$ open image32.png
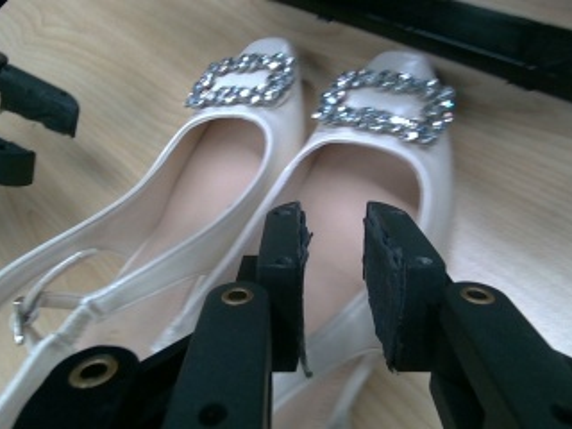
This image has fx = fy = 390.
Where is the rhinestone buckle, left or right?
Right
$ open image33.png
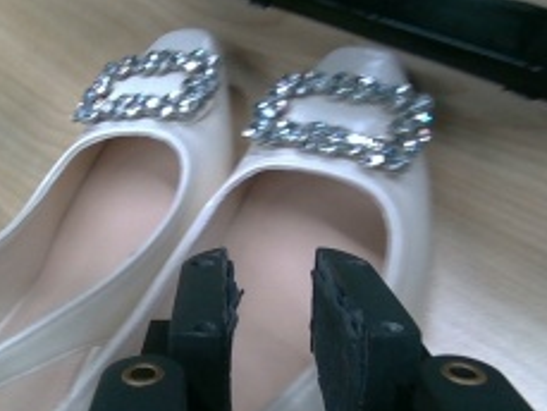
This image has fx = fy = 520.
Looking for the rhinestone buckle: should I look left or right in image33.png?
Right
